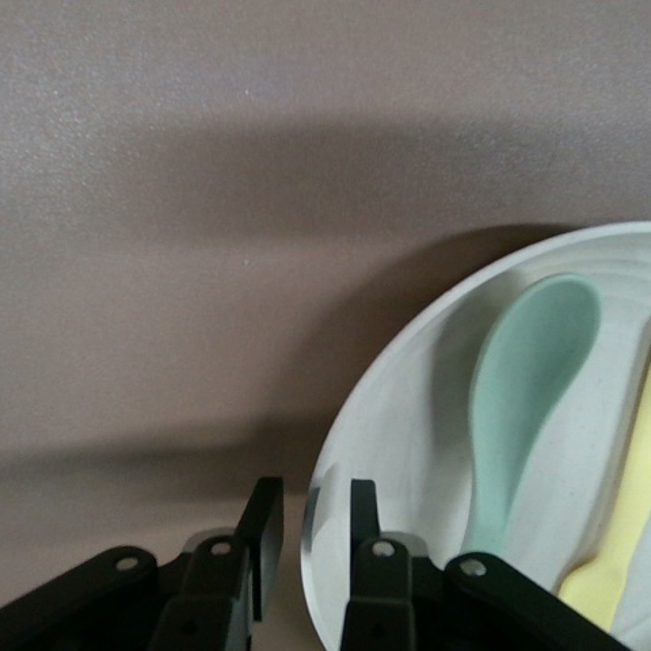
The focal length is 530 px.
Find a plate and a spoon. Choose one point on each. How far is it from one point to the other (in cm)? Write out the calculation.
Plate: pixel (399, 448), depth ≈ 17.5 cm
Spoon: pixel (521, 380), depth ≈ 16.2 cm
Difference in the image plane ≈ 4.4 cm
Depth difference = 17.5 - 16.2 = 1.3 cm
Straight-line distance = sqrt(difference in the image plane^2 + depth difference^2) = sqrt(4.4^2 + 1.3^2) = 4.6 cm
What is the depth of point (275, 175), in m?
0.149
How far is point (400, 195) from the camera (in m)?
0.157
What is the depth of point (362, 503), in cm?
14.4
